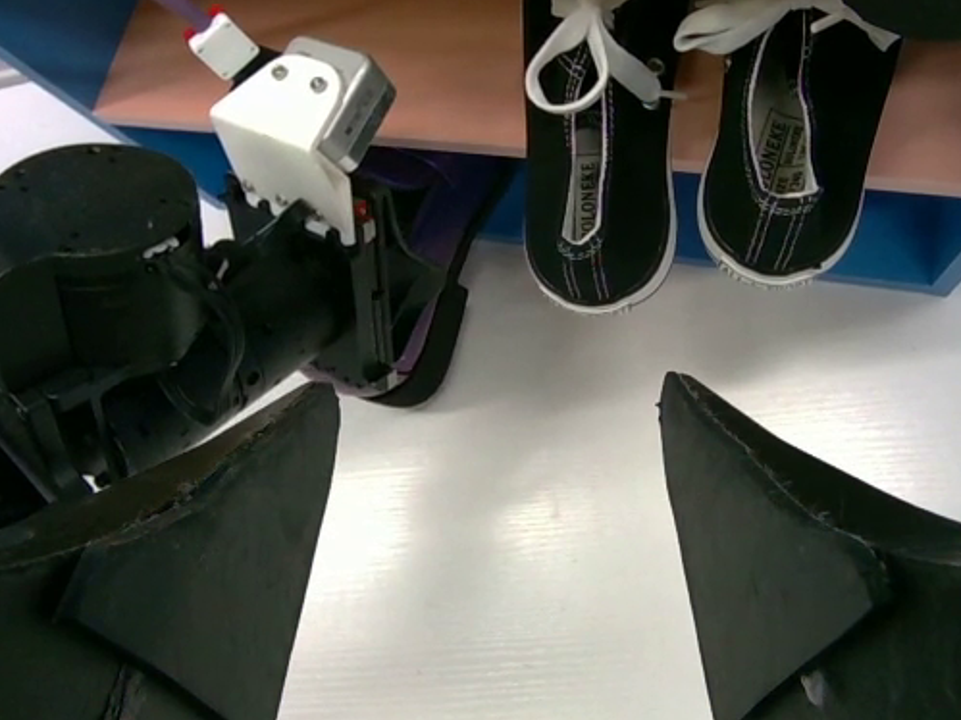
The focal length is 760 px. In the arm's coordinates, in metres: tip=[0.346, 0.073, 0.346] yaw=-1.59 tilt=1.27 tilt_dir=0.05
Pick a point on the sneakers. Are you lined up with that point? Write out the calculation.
Sneakers: pixel (582, 158)
Going straight down, the gripper lands at: (648, 538)
Gap right in the image: about 0.002 m
Gap up in the image: about 0.126 m
Image right, in the arm's axes = (cos(yaw), sin(yaw)) = (cos(-1.59), sin(-1.59)) = (-0.019, -1.000)
Image up, in the arm's axes = (-sin(yaw), cos(yaw)) = (1.000, -0.019)
Move = gap right * image right + gap up * image up = 0.002 * (-0.019, -1.000) + 0.126 * (1.000, -0.019) = (0.126, -0.004) m
Goal = tip + move = (0.346, 0.073) + (0.126, -0.004) = (0.472, 0.069) m
Distance to move = sqrt(0.126^2 + (-0.004)^2) = 0.126 m
Lined up (within 0.02 m)? 0.126 >= 0.02, so no
